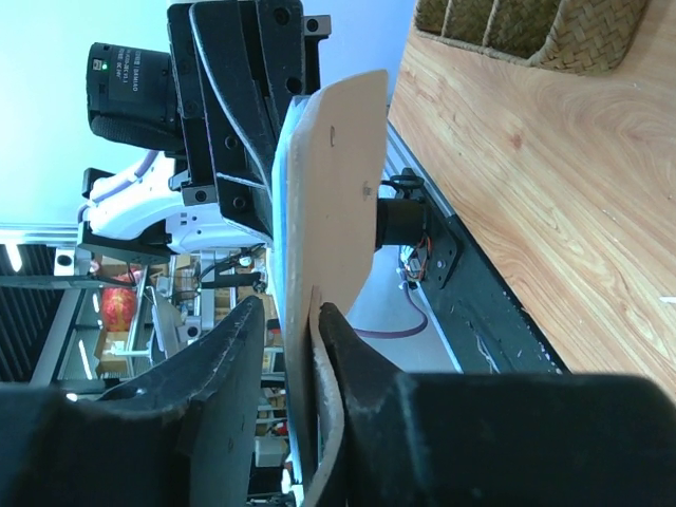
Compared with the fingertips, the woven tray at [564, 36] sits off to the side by 176 millimeters to the right.
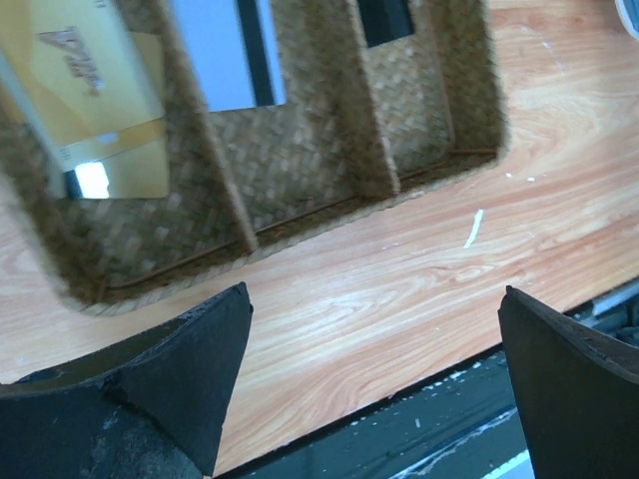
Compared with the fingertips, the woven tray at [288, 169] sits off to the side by 57 millimeters to the left.
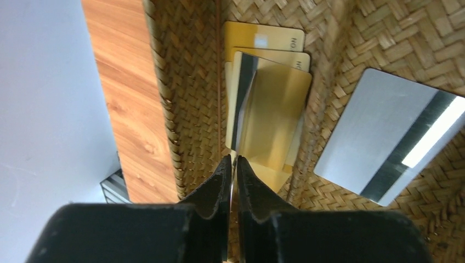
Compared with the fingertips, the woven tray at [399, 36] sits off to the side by 82 millimeters to the right.
